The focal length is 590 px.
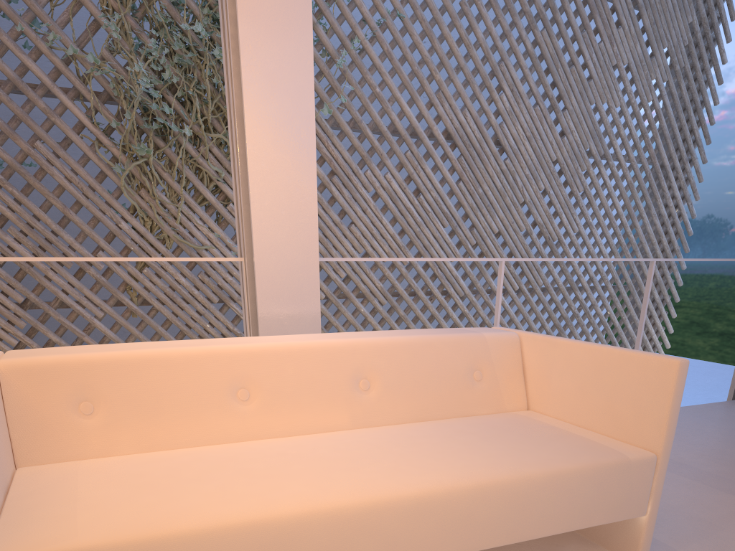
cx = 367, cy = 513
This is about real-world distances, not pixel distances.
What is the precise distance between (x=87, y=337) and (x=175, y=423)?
1.95 meters

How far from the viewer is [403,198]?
10.0ft

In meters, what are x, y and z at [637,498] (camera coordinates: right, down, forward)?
(0.43, -0.02, 0.95)

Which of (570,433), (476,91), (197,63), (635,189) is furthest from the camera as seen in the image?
(635,189)

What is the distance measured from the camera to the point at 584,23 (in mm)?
3229

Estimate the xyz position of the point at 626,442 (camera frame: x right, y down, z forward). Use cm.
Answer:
(44, -12, 99)

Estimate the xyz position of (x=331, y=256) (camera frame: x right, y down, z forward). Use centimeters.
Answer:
(-18, -129, 298)

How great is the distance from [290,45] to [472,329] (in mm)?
662

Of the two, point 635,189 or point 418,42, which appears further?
point 635,189

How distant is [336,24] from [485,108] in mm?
904

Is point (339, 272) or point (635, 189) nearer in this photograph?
point (339, 272)

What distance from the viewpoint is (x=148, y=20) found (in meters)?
2.42

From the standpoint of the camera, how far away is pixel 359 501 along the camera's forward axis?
76 centimetres

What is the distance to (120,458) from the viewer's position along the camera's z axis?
89cm

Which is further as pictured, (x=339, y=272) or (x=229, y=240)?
(x=339, y=272)

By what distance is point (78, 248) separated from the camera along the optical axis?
7.98 feet

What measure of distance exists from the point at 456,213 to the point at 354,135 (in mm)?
703

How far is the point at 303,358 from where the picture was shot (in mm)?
1026

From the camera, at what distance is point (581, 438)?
3.24 feet

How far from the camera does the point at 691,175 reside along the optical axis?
4017mm

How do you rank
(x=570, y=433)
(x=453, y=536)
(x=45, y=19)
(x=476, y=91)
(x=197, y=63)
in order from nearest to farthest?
(x=453, y=536)
(x=570, y=433)
(x=45, y=19)
(x=197, y=63)
(x=476, y=91)

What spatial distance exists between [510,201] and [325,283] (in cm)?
123

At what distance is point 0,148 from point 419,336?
6.88ft
